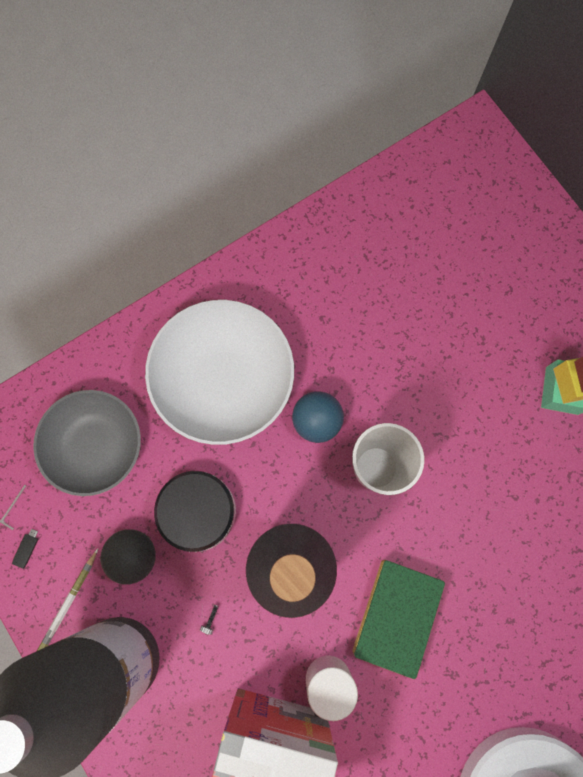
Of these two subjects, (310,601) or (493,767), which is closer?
(310,601)

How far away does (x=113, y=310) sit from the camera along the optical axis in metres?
1.574

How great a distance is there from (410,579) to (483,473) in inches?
5.80

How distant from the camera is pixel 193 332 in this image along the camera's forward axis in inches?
31.29

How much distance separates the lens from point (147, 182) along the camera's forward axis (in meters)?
1.640

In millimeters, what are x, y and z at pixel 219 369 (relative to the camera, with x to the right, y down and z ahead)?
(-82, -21, 801)

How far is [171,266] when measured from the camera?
62.88 inches

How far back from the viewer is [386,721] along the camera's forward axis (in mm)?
729

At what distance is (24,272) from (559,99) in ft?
4.003

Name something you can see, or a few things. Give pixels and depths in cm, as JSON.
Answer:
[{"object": "bottle", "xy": [72, 696], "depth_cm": 49.4}, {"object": "ball", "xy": [127, 556], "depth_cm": 70.7}]

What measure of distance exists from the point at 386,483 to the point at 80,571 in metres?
0.346

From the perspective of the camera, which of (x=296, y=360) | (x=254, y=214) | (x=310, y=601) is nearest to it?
(x=310, y=601)

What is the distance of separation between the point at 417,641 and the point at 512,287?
1.365 feet

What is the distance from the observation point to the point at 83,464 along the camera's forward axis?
2.552ft

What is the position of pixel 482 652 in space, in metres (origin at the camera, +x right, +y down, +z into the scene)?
(0.203, 0.281, 0.743)

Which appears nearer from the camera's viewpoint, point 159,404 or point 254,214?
point 159,404

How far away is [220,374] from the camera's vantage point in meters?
0.800

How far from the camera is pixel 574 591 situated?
0.757 metres
